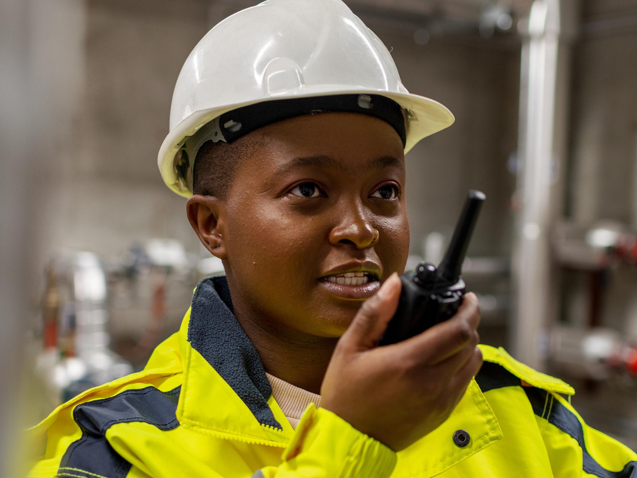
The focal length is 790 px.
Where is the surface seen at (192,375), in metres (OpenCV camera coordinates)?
(-0.13, 0.14, 0.84)

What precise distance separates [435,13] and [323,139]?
2.17 m

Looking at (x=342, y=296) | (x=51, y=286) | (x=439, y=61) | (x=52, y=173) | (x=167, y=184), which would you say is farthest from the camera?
(x=439, y=61)

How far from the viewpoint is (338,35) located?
90 cm

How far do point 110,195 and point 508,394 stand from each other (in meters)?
2.84

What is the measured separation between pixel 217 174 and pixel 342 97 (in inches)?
6.8

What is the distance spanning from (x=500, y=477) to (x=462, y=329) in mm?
309

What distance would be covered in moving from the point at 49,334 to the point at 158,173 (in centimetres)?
264

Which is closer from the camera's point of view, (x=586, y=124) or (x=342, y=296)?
(x=342, y=296)

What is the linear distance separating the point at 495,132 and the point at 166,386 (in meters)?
2.94

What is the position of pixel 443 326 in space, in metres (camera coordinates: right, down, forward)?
(0.10, 0.07, 0.65)

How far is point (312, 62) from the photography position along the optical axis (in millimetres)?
872

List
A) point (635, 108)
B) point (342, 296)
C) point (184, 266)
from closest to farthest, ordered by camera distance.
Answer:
point (342, 296) → point (184, 266) → point (635, 108)

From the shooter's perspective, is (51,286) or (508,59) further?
(508,59)

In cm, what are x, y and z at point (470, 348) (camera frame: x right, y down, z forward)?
(13, 10, 69)

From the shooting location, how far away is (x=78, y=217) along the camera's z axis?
3461 mm

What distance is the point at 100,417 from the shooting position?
826 mm

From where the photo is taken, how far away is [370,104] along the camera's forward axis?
0.88 m

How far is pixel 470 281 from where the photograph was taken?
11.3 ft

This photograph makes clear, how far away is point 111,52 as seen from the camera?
11.2ft

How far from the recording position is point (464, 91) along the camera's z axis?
327 centimetres

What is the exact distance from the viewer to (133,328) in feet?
11.5
